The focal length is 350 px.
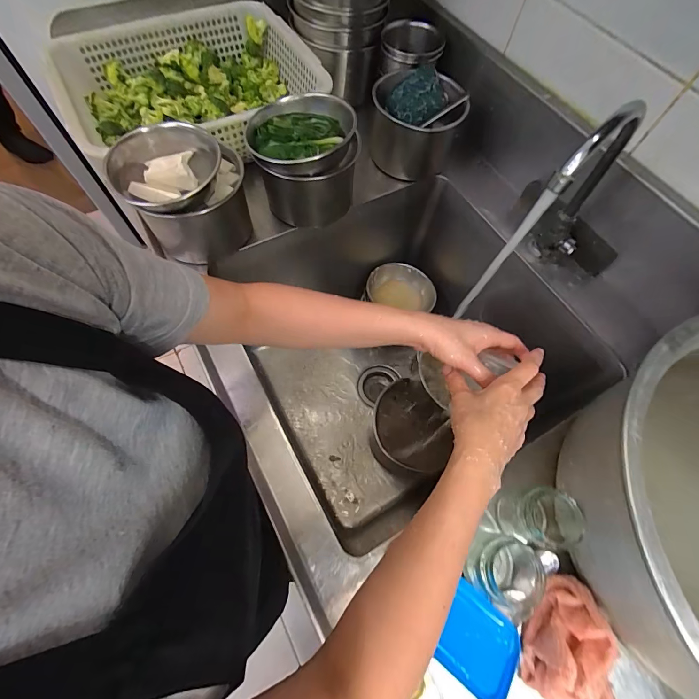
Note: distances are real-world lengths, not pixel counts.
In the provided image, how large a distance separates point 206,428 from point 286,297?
6.65 inches

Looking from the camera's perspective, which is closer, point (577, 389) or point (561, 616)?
point (561, 616)

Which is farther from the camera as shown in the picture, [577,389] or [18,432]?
[577,389]

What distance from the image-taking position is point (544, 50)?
0.559 meters

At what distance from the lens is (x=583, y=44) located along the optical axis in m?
0.524

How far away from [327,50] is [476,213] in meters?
0.416

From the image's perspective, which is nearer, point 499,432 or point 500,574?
point 499,432

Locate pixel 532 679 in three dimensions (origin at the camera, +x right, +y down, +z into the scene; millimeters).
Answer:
(195, 352, 371)

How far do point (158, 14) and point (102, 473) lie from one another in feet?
2.841

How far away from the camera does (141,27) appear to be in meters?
0.645

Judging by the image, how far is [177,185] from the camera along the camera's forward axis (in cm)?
48.1

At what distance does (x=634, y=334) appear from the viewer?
559mm

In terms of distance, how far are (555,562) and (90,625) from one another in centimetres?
45.7

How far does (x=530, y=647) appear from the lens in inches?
14.90

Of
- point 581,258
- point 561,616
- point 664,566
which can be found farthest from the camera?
point 581,258

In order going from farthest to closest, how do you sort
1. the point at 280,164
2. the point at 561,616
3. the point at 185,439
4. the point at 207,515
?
the point at 280,164 > the point at 561,616 > the point at 185,439 > the point at 207,515

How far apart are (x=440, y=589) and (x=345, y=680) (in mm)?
87

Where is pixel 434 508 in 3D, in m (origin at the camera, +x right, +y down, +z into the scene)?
(0.071, 0.132, 0.289)

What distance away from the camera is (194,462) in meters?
0.248

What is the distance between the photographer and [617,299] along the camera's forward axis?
585mm

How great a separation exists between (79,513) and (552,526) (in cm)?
46.6

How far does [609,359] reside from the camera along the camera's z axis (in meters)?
0.557

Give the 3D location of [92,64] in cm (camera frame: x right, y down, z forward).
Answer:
(-46.9, -51.9, 63.4)
